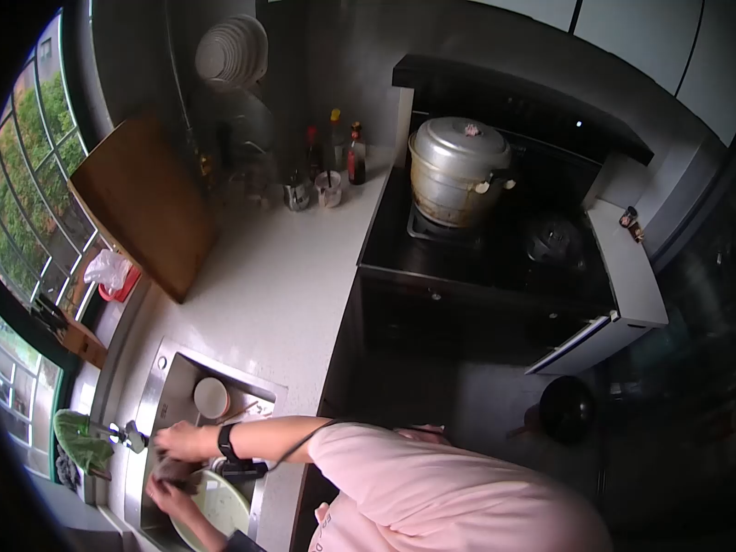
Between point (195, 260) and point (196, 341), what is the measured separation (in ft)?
0.875

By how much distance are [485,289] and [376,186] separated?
0.580m

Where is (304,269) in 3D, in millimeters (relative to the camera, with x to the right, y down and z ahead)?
(-187, -17, 814)

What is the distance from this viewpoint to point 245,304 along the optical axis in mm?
752

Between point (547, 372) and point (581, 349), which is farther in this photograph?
point (547, 372)

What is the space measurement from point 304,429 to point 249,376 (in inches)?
16.28

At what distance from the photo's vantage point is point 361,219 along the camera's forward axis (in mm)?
909

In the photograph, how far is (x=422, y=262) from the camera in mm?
991

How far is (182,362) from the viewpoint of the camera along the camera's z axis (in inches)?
25.98

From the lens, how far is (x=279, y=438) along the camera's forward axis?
0.286 metres

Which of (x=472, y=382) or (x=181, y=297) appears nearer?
(x=181, y=297)

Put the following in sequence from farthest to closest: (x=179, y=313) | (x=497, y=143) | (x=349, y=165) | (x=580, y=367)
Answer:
(x=580, y=367) > (x=349, y=165) > (x=179, y=313) > (x=497, y=143)

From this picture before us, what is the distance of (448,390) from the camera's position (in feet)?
4.368

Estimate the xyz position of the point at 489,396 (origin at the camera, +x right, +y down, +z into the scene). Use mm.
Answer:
(609, 632, 1266)

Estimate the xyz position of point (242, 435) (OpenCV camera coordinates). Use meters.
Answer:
(-0.173, 0.209, 0.304)

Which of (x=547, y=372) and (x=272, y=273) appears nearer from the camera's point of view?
(x=272, y=273)

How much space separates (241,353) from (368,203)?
62.9cm

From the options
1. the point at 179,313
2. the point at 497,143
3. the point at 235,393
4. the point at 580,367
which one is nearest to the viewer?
the point at 497,143

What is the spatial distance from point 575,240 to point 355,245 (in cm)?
80.0

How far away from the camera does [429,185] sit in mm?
723

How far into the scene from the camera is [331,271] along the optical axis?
2.647 feet

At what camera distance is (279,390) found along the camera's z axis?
0.616 meters

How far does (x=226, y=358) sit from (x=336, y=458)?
1.795 feet
